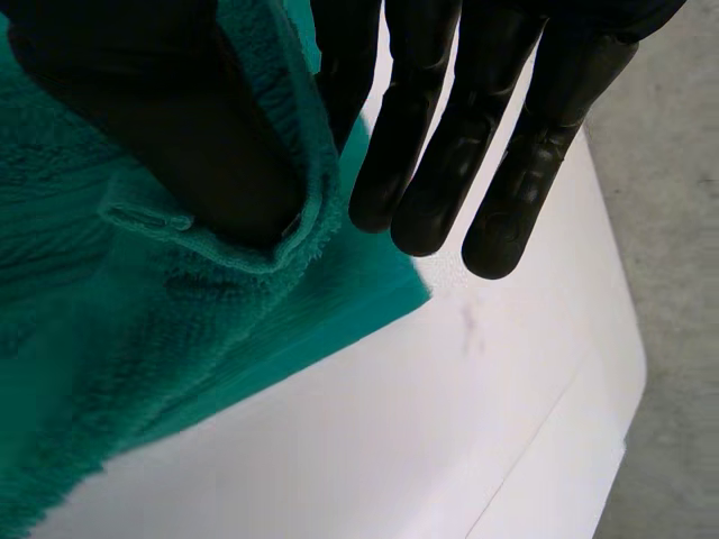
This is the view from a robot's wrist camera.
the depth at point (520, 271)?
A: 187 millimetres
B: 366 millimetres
B: 366 millimetres
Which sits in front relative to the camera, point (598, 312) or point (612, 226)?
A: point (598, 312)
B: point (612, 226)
A: point (598, 312)
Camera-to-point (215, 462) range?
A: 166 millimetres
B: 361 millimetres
A: 166 millimetres
